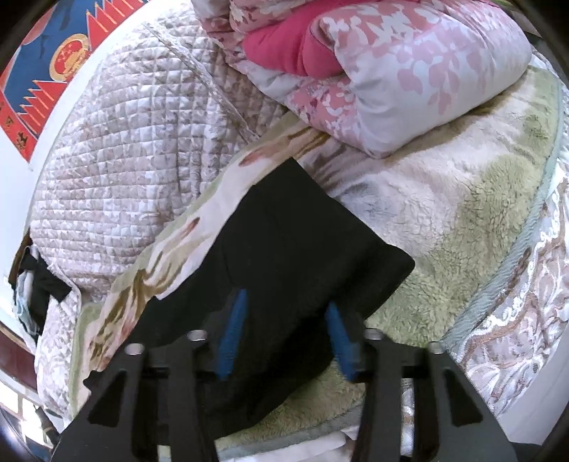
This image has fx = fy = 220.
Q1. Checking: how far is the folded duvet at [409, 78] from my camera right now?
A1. 4.1 inches.

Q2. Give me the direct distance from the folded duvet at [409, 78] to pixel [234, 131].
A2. 16.5 inches.

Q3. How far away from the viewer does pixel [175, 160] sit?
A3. 17.2 inches.

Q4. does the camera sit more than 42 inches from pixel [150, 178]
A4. No.

